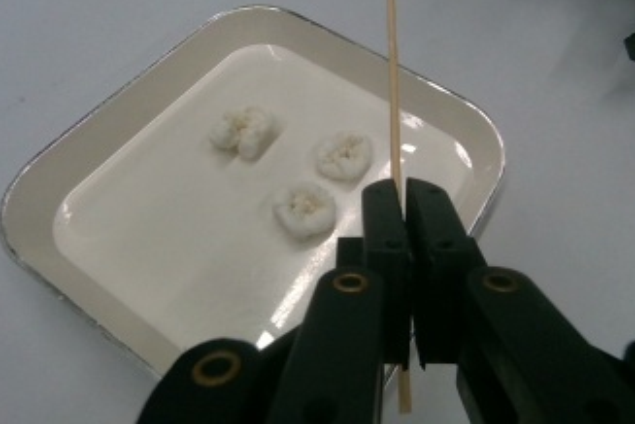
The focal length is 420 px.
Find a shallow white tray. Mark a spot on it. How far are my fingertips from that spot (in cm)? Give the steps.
Where the fingertips would meet: pixel (393, 218), depth ~ 11.4 cm
Shallow white tray: pixel (138, 224), depth ~ 16.4 cm
Forward = object depth - fingertip depth = 16.4 - 11.4 = 5.0 cm
Right of the fingertips ~ -9.5 cm
Down from the fingertips ~ 0.6 cm
Straight-line distance = sqrt(forward**2 + right**2 + down**2) = sqrt(5.0**2 + (-9.5)**2 + 0.6**2) = 10.8 cm
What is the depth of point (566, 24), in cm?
23.9
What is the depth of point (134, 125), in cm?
18.1
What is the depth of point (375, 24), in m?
0.230
